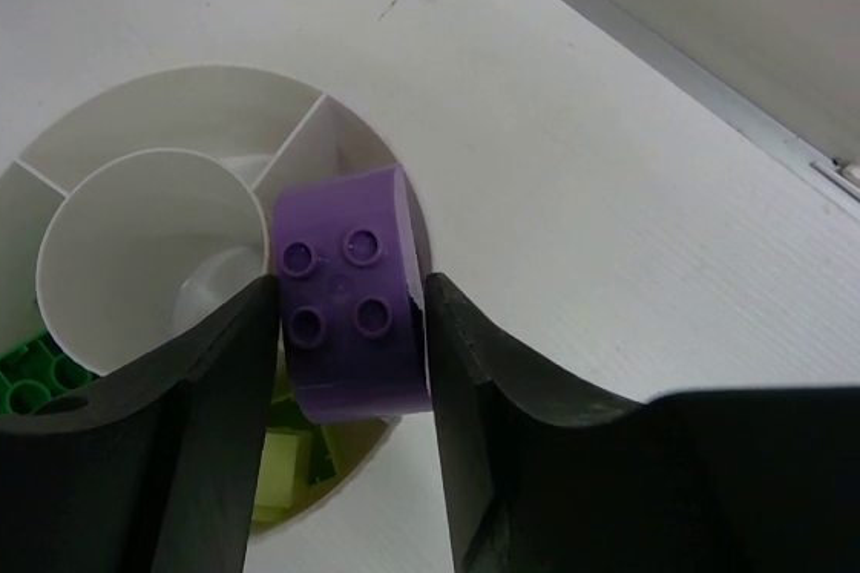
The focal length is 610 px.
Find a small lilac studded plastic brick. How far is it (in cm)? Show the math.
Location: (342, 360)
Edges: (334, 178), (368, 418)
Span in pixels = √((368 − 334)² + (418 − 178)²) = 242 px
Real span ≈ 5.8 cm
Distance from the camera = focal length × real span / span in pixels = 610 × 5.8 / 242 = 14.6 cm
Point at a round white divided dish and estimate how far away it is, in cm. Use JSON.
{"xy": [172, 83], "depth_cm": 20.4}
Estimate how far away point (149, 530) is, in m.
0.063
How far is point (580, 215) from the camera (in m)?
0.276
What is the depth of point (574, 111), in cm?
29.4
